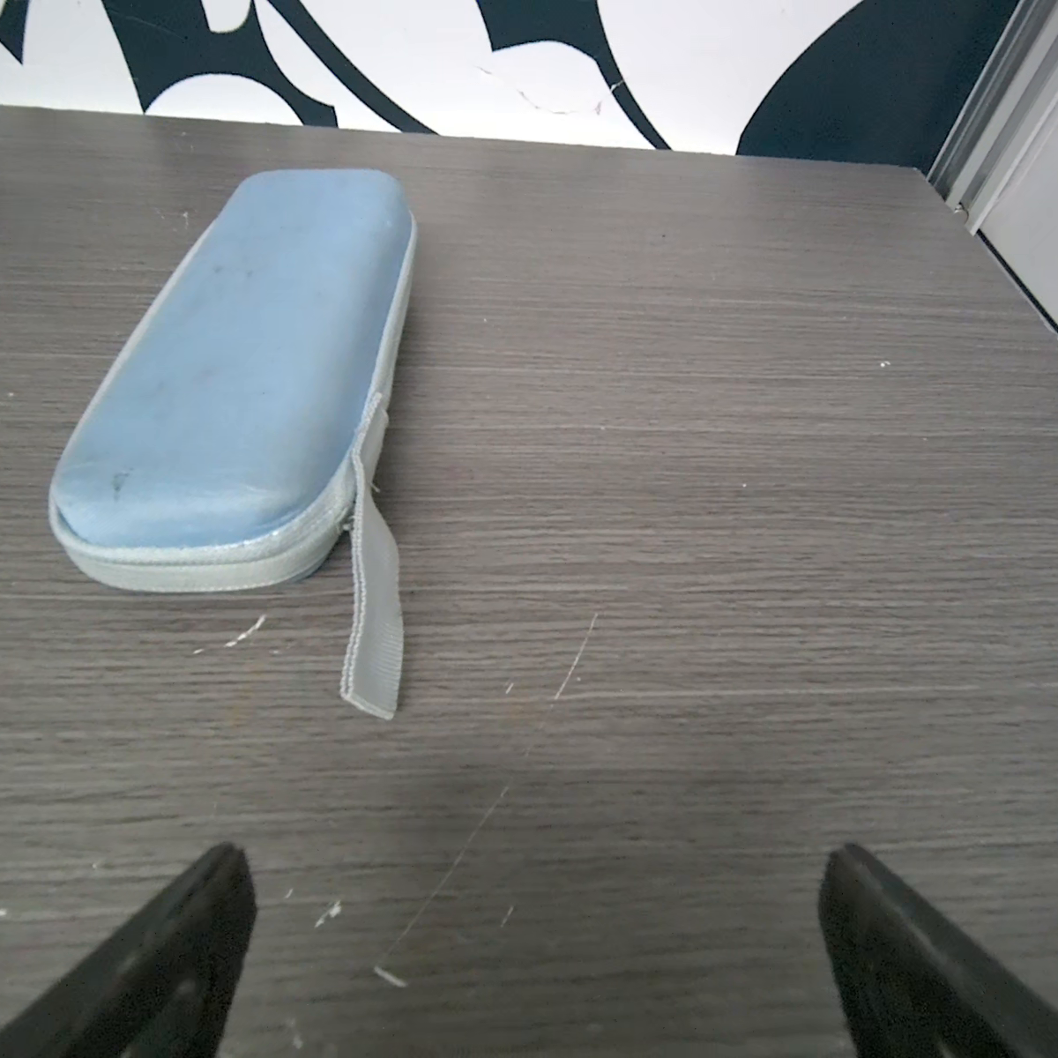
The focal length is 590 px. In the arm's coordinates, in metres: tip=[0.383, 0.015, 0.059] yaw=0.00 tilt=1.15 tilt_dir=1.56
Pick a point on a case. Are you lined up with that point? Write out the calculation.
Case: at (243, 367)
Going straight down, the gripper lands at: (525, 923)
Gap right in the picture: about -0.082 m
Gap up in the picture: about 0.121 m
Picture right, in the arm's axes = (cos(yaw), sin(yaw)) = (cos(0.00), sin(0.00)) = (1.000, 0.000)
Picture up, in the arm's axes = (-sin(yaw), cos(yaw)) = (0.000, 1.000)
Move = gap right * picture right + gap up * picture up = -0.082 * (1.000, 0.000) + 0.121 * (0.000, 1.000) = (-0.082, 0.121) m
Target = tip + move = (0.383, 0.015) + (-0.082, 0.121) = (0.301, 0.136) m
Distance to move = sqrt((-0.082)^2 + 0.121^2) = 0.146 m
Lined up (within 0.02 m)? 0.146 >= 0.02, so no
